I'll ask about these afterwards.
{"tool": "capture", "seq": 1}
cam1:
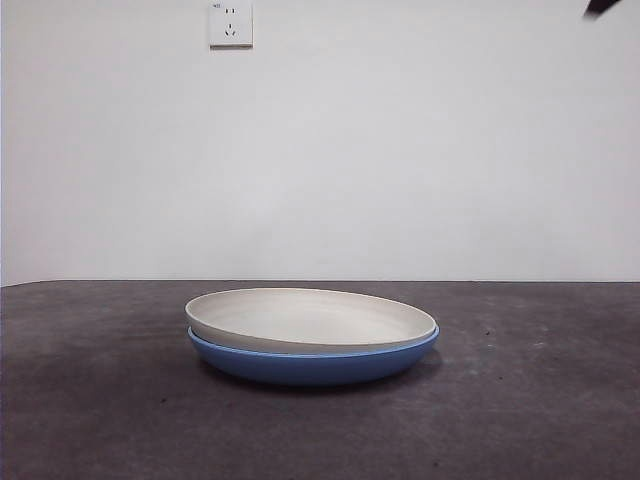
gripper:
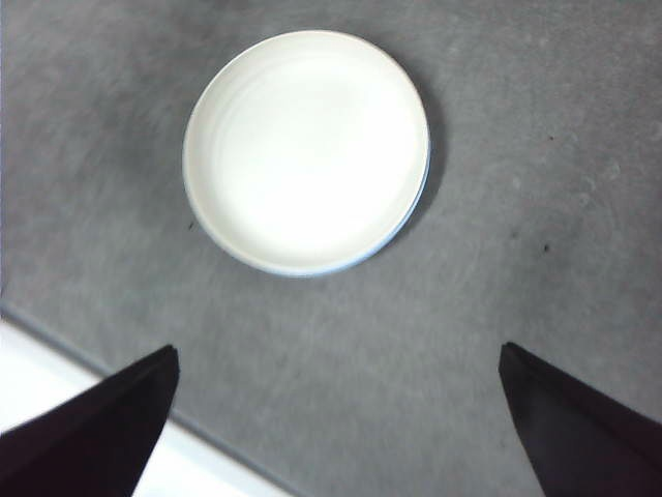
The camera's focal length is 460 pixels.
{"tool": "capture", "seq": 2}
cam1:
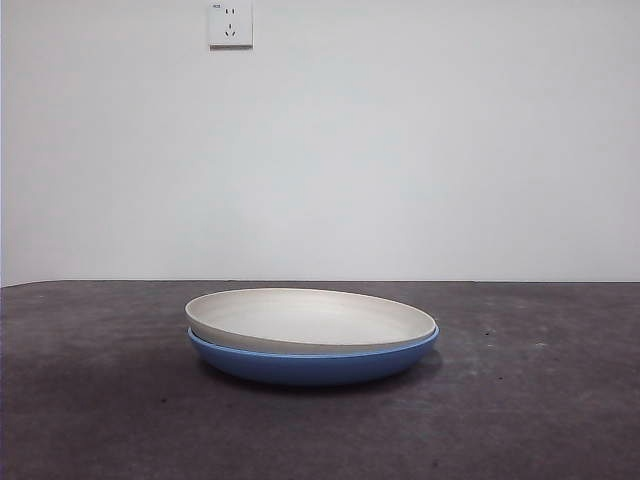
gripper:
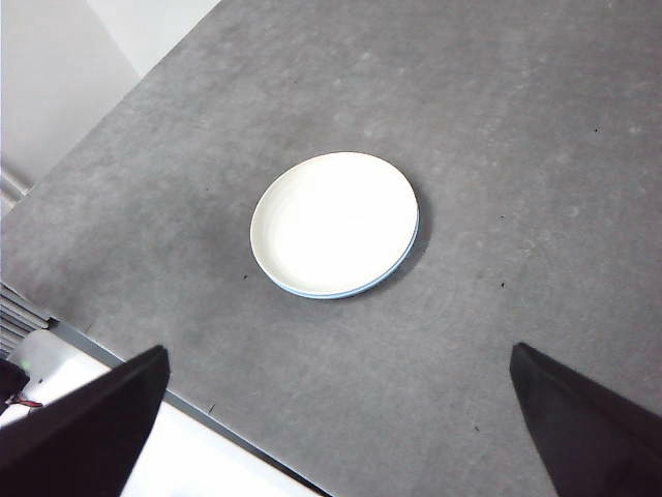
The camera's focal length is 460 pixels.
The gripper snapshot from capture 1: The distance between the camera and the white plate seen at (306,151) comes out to 39.6cm.
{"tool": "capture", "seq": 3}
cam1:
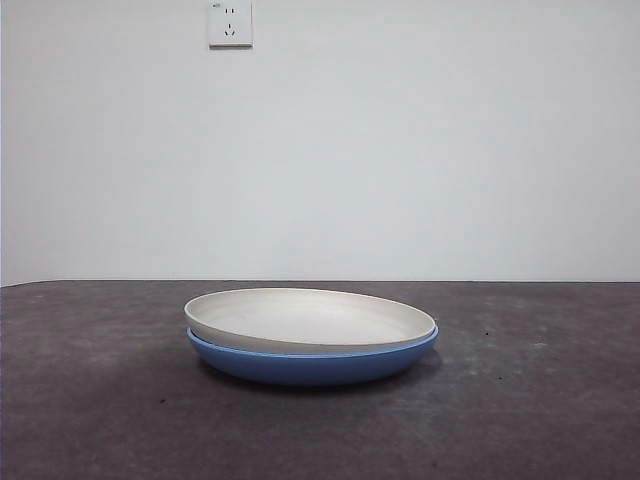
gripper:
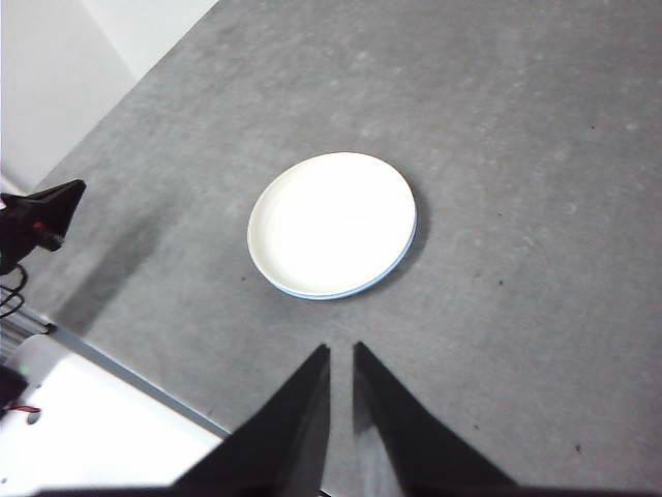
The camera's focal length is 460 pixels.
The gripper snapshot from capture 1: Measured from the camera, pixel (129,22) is 47.6cm away.
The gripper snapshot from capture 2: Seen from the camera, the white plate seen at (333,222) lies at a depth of 57.2cm.
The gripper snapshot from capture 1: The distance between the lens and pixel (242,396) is 39.0cm.
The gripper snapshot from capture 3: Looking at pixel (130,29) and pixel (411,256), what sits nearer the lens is pixel (411,256).
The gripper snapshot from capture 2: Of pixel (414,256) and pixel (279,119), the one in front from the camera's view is pixel (414,256).
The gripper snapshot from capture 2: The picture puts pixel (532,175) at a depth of 54.8cm.
